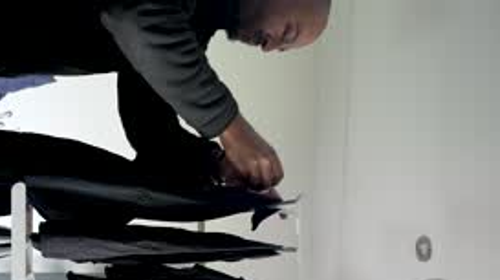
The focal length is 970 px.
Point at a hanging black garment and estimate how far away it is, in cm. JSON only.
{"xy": [141, 200], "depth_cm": 164.9}
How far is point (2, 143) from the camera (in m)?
1.672
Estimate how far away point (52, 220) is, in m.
1.685
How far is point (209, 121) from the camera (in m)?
1.656
